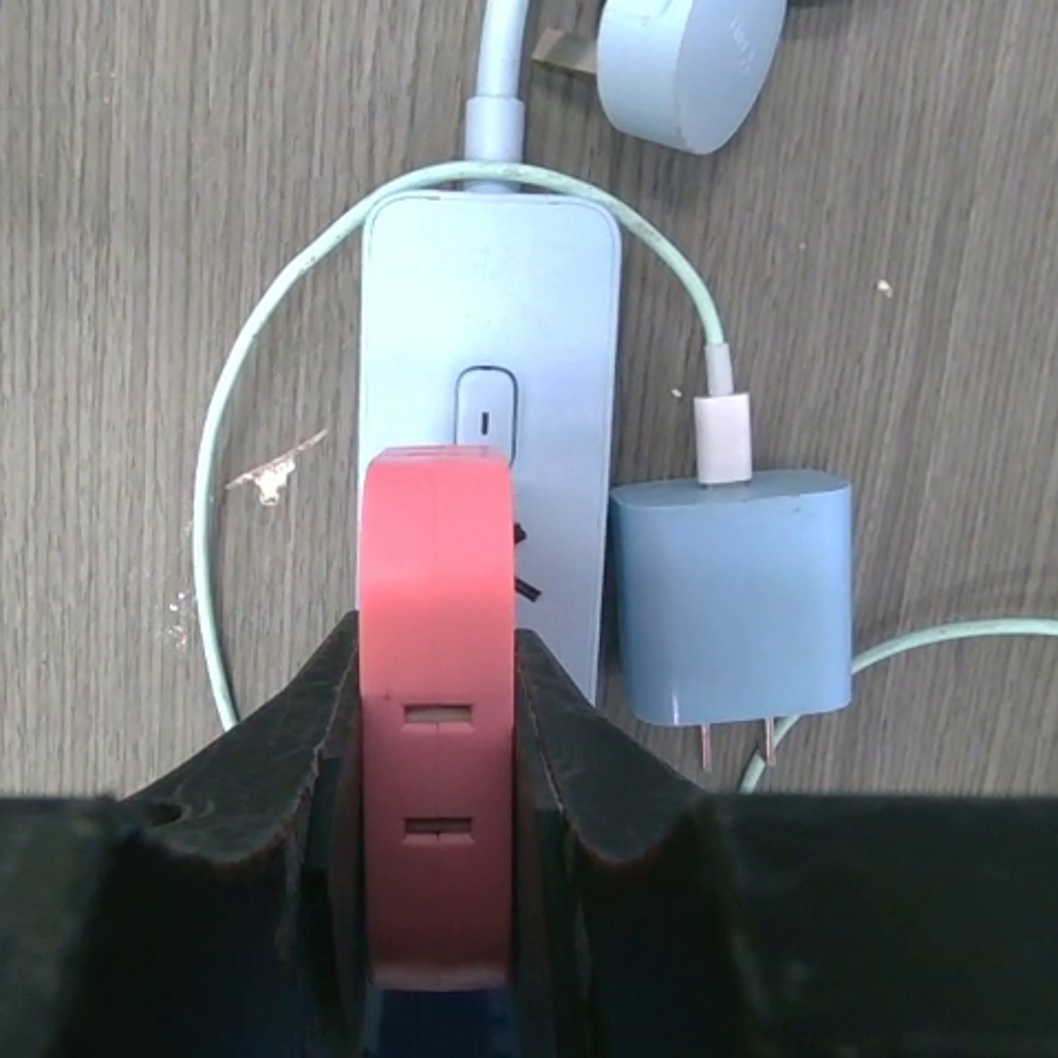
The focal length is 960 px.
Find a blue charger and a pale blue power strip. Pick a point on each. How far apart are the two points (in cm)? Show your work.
Blue charger: at (730, 596), depth ≈ 17.0 cm
Pale blue power strip: at (492, 287), depth ≈ 16.1 cm
Offset across the image ≈ 6.8 cm
Depth offset = 17.0 − 16.1 = 0.9 cm
Straight-line distance = √(offset across the image² + depth offset²) = √(6.8² + 0.9²) = 6.9 cm
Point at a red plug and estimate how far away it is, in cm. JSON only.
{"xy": [437, 552], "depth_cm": 10.6}
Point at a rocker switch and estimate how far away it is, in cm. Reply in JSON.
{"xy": [486, 408], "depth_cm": 16.4}
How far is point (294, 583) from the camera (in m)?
0.20
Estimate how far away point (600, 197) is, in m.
0.17
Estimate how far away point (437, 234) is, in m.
0.16
